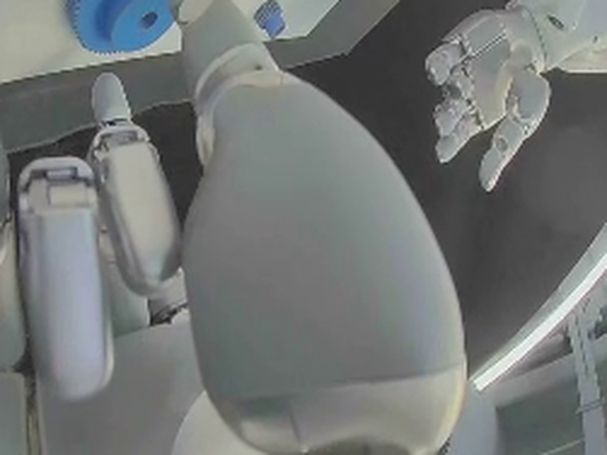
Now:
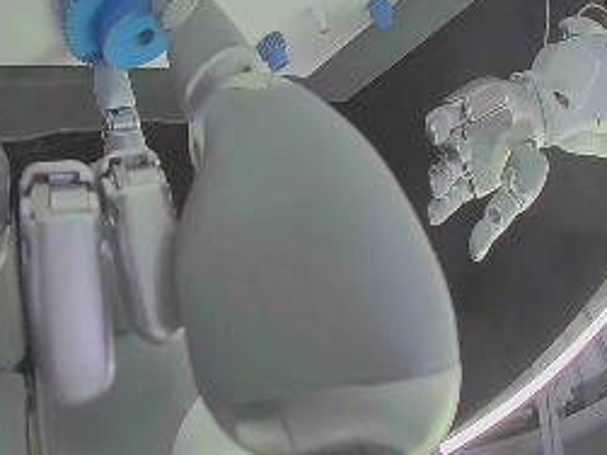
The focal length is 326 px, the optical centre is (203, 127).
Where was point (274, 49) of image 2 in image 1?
[271, 17]
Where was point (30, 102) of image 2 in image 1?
[51, 107]
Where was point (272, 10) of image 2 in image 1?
out of view
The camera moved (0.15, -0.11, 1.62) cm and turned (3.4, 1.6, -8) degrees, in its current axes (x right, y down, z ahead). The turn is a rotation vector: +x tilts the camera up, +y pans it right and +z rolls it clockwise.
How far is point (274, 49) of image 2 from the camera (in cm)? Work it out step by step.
Same point in image 1: (271, 17)
Lens distortion: too large to triangulate
Estimated depth ≈ 23.6 cm
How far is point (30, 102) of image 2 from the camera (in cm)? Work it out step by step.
Same point in image 1: (51, 107)
Lens distortion: too large to triangulate
Estimated depth ≈ 17.6 cm
